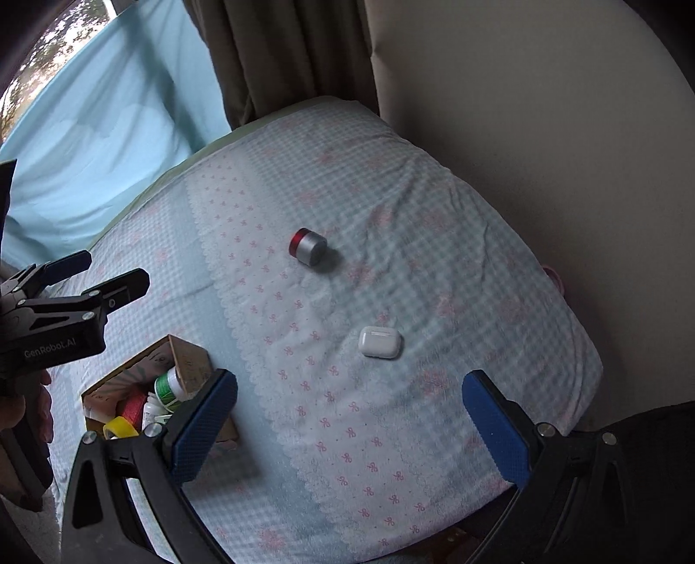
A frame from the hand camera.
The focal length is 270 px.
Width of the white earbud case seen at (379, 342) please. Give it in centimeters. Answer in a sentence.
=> The white earbud case seen at (379, 342) is roughly 4.4 cm across.
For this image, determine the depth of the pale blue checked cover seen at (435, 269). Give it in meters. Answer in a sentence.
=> The z-distance from the camera to the pale blue checked cover seen at (435, 269) is 0.408 m.
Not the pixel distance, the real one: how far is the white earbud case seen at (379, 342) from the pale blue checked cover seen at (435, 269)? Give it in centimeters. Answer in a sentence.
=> The estimated distance from the pale blue checked cover seen at (435, 269) to the white earbud case seen at (379, 342) is 14.8 cm.
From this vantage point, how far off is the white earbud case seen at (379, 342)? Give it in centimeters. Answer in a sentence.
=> Measured from the camera, the white earbud case seen at (379, 342) is 36.7 cm away.
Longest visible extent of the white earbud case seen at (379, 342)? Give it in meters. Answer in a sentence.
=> Tip to tip, the white earbud case seen at (379, 342) measures about 0.062 m.
